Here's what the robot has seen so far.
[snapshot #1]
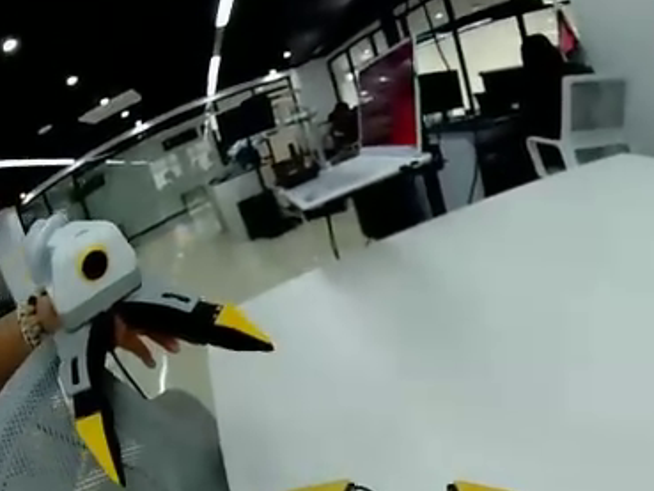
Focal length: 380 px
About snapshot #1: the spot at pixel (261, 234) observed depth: 138.3 inches.
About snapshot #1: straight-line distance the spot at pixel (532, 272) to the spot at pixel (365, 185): 13.3 inches.
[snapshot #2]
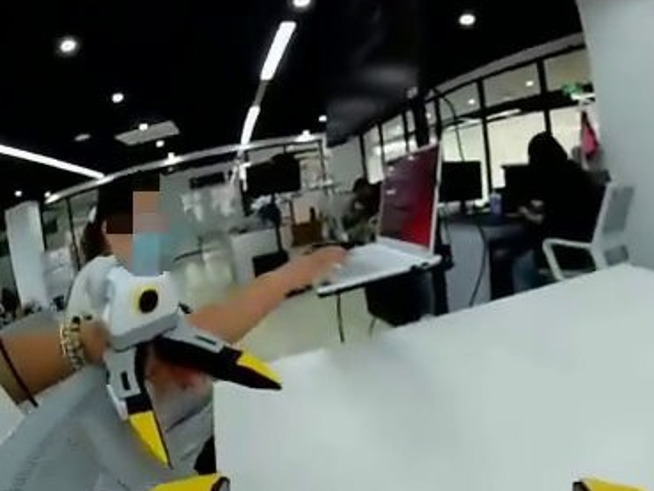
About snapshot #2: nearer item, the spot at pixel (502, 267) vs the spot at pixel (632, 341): The spot at pixel (632, 341).
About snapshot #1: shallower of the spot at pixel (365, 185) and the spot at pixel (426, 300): The spot at pixel (426, 300).
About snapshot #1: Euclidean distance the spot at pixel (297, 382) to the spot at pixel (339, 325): 3.9 inches.
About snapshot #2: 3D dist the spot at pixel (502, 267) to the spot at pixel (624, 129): 48.7 inches.
